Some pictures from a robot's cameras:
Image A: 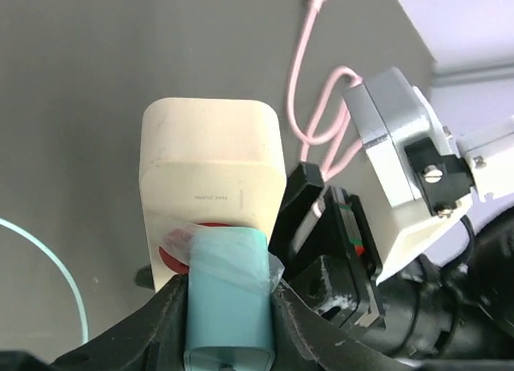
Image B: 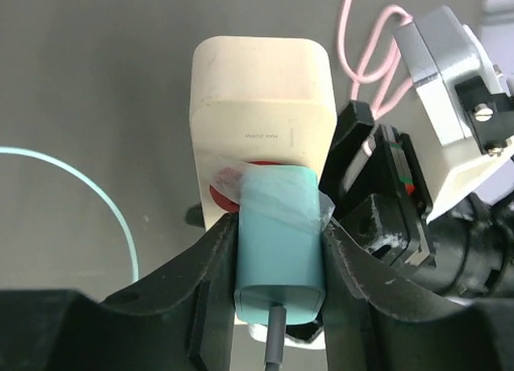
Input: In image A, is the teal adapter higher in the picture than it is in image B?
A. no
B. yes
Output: A
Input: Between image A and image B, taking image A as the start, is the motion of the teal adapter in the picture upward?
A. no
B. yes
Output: B
